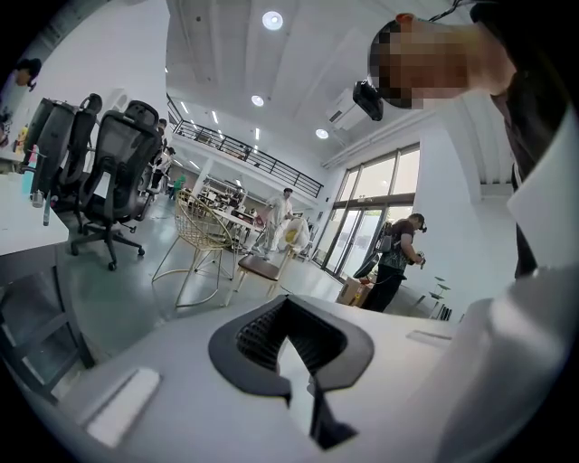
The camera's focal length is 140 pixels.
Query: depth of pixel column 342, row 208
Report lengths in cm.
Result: 493.6 cm
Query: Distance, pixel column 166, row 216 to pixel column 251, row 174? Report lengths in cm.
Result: 384.5 cm
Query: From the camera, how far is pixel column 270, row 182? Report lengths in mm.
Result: 5720 mm
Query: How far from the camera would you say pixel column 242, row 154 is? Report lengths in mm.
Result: 5669 mm
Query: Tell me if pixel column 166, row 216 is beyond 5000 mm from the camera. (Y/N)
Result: N
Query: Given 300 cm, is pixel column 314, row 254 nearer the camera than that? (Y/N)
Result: N
